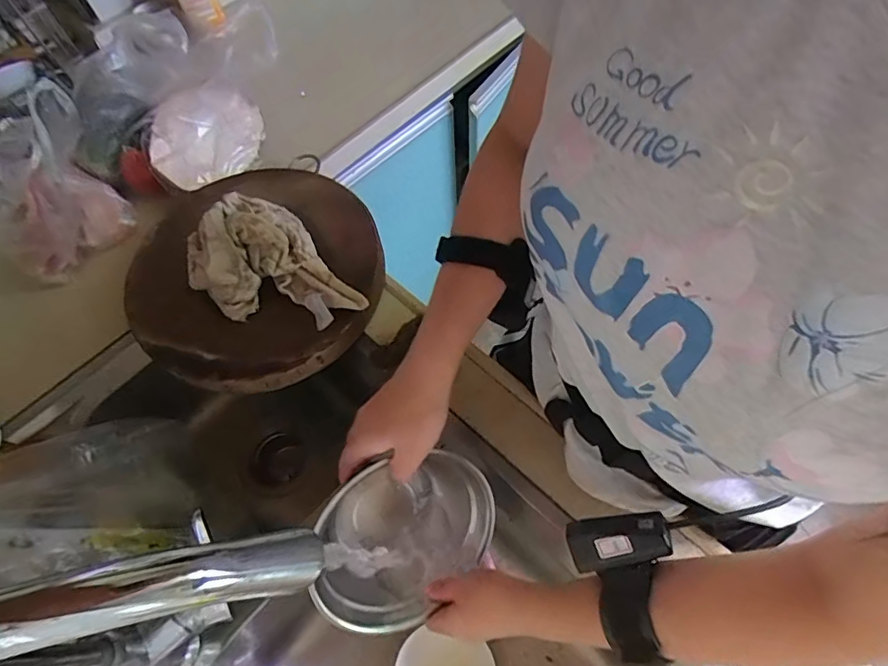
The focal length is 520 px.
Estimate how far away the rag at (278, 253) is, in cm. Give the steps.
Opposite edges: (204, 212), (322, 330)
True span ≈ 18.9 cm
Apparent span = sqrt((322 - 204)^2 + (330 - 212)^2) = 167 px
Distance from the camera = focal length * true span / apparent span = 520 * 18.9 / 167 = 58.9 cm
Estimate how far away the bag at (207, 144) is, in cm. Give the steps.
Opposite edges: (149, 136), (265, 136)
True span ≈ 15.6 cm
Apparent span = 265 - 149 = 116 px
Distance from the camera = focal length * true span / apparent span = 520 * 15.6 / 116 = 69.9 cm
